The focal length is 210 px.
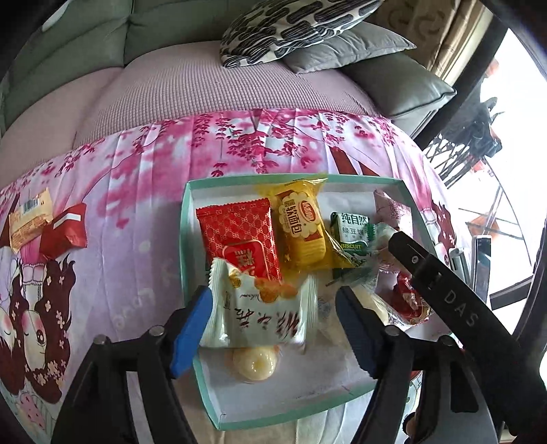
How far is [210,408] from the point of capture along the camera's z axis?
11.8 centimetres

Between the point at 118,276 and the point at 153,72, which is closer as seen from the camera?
the point at 118,276

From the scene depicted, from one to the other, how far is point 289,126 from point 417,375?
0.414 m

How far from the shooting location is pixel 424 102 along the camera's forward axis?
1.266ft

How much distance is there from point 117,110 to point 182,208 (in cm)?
32.8

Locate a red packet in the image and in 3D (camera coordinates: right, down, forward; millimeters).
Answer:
(239,235), at (-26, 1, 165)

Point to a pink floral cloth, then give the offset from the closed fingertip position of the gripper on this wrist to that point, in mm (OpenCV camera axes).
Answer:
(144, 170), offset (-166, -118, 95)

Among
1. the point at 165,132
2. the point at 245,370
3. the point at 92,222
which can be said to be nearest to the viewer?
the point at 245,370

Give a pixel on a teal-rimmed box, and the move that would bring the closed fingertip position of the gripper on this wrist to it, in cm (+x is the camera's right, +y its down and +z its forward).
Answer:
[186,239], offset (-8.1, -3.1, 5.6)

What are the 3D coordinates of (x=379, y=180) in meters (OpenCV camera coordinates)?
(0.148, -0.076, 0.258)

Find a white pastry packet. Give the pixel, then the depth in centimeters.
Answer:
(256, 314), 14.2 centimeters

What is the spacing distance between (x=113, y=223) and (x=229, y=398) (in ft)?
0.728

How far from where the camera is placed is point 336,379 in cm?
16.7

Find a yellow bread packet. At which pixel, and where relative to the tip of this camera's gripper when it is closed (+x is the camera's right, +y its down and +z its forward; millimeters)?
(303,225), offset (26, -43, 46)

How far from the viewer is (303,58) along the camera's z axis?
1.202 feet

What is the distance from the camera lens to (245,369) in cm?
13.1

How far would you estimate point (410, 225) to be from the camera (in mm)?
221

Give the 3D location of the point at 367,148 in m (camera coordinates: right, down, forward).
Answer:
(0.170, -0.155, 0.327)

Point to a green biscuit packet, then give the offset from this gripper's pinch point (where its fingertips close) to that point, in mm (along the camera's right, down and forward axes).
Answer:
(350, 232), offset (81, -38, 77)

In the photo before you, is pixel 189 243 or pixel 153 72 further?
pixel 153 72

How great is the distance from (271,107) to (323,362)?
15.56 inches

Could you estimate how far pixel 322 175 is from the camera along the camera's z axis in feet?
0.750

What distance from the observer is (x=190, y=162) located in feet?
0.796
